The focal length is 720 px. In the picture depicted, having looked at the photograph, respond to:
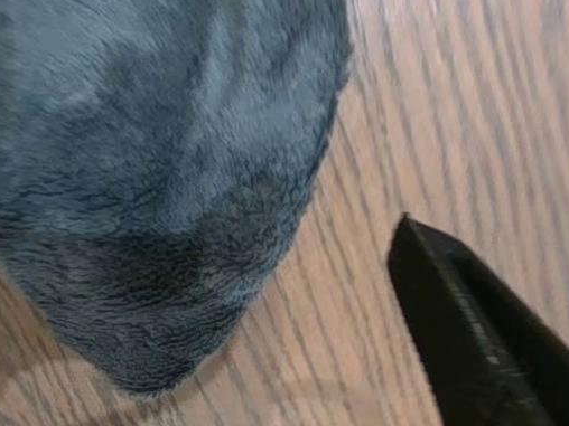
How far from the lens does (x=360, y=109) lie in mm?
245

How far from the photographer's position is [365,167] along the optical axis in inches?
9.88

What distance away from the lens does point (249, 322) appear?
25.0 centimetres

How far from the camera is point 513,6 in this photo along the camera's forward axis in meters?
0.26

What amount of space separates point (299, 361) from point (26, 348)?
0.10 metres

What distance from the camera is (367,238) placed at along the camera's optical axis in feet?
0.85

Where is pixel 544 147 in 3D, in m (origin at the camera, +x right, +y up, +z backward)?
(0.085, 0.022, -0.272)

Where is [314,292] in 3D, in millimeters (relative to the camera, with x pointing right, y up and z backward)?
(9, -27, -256)

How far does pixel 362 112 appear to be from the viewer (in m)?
0.25

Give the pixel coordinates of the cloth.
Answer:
[127, 130]

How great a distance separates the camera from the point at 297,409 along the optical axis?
26.6cm

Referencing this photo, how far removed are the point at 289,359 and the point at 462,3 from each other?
0.13 metres

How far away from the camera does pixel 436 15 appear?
0.807ft
